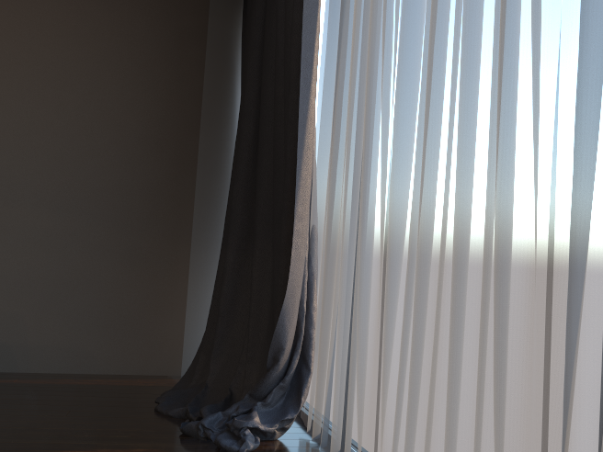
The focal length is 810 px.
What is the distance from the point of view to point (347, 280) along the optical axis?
10.3 ft

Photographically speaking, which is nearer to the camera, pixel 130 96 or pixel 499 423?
pixel 499 423

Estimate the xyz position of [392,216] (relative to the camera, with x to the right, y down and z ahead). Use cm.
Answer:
(29, -3, 258)

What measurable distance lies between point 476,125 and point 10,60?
3.77m

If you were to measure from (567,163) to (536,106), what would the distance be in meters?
0.19

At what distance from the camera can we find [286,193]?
11.6 feet

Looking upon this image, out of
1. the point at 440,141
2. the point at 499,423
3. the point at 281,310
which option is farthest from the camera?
the point at 281,310

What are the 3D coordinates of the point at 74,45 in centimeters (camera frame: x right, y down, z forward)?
(-140, -112, 511)

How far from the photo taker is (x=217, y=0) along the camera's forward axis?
5.30 m

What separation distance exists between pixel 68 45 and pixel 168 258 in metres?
1.46

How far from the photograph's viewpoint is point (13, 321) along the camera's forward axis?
16.4 ft

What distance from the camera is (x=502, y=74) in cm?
187

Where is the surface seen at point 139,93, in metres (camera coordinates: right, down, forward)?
(-1.02, -0.84, 5.19)

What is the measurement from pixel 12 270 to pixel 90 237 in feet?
1.59

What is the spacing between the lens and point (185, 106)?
5244mm

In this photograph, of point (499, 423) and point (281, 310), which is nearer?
point (499, 423)

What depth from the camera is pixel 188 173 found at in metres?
5.24

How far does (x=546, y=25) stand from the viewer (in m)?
1.78

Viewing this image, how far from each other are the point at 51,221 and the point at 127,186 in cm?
49

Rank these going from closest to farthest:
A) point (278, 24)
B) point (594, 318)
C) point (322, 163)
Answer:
1. point (594, 318)
2. point (322, 163)
3. point (278, 24)

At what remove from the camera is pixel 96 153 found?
5.12m

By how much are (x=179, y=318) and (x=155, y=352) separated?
25 centimetres

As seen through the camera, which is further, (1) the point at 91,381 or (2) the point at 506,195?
(1) the point at 91,381
